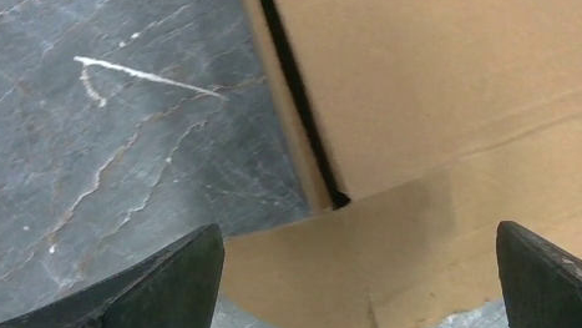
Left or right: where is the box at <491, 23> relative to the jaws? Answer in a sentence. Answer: Compared with the jaws, the box at <491, 23> is off to the right.
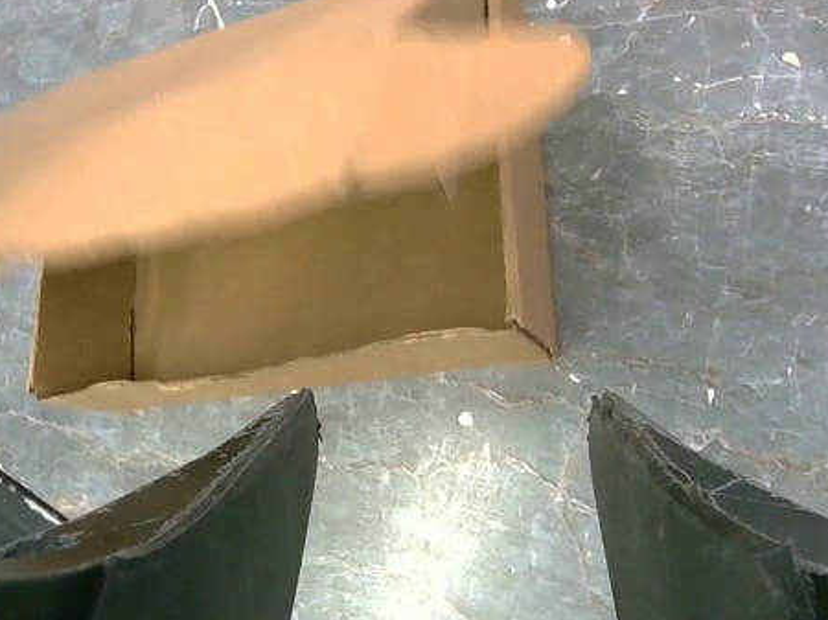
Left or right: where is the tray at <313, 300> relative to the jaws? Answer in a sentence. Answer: Compared with the jaws, the tray at <313, 300> is off to the left.
